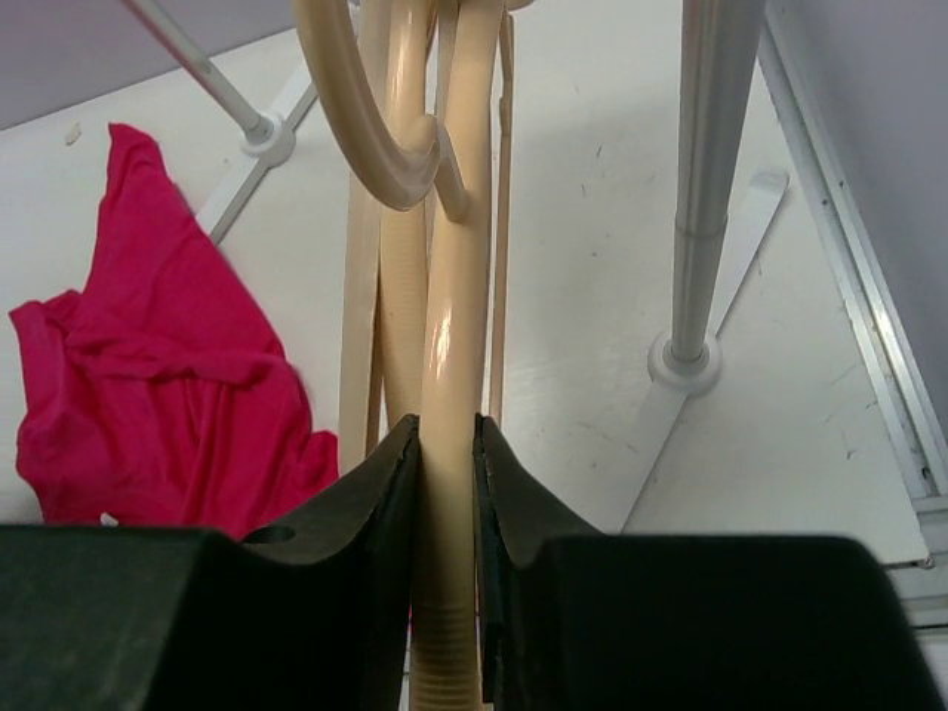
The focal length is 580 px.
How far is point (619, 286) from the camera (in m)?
0.534
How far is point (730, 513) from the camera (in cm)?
46.3
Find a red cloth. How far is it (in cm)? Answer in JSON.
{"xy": [169, 411], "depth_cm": 61.1}
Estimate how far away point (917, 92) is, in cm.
42.6
